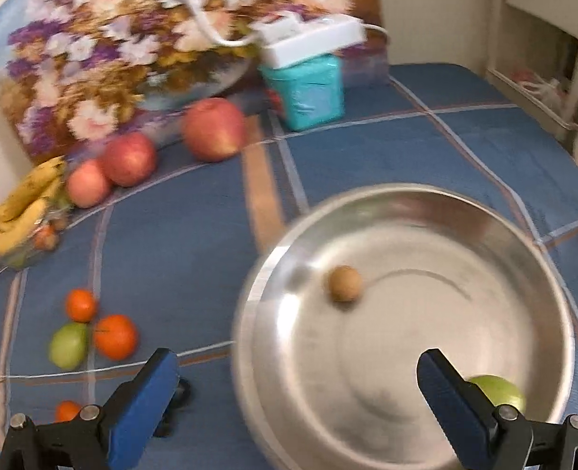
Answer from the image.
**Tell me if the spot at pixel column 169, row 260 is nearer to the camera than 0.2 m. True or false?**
false

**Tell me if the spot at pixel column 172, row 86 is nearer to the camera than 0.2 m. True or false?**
false

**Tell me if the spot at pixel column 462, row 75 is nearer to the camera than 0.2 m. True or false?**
false

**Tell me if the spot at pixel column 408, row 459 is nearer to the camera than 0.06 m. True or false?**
false

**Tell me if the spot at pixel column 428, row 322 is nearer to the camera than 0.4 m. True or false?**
true

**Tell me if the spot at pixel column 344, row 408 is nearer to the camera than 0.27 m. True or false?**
true

